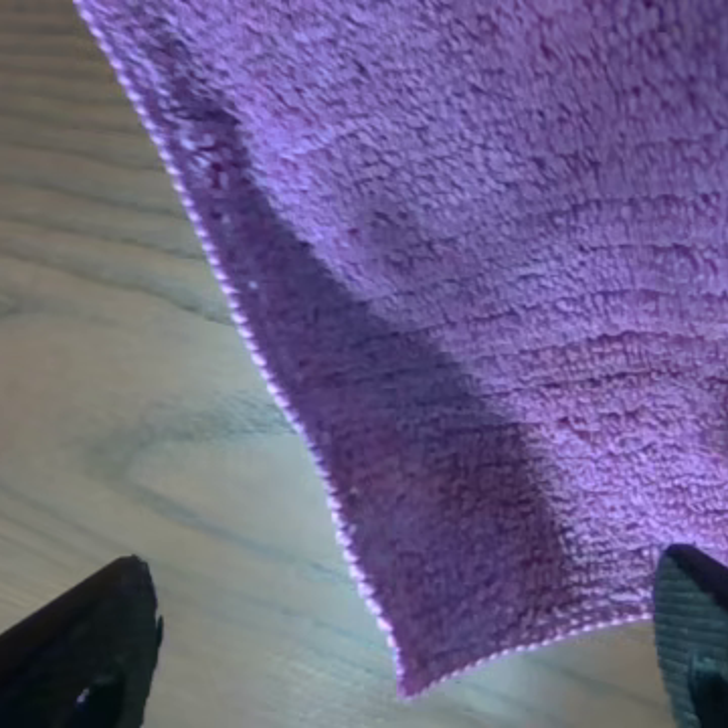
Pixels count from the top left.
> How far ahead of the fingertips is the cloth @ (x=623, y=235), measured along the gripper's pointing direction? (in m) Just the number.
0.025
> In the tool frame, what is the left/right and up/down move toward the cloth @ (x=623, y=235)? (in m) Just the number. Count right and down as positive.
[0.035, -0.047]
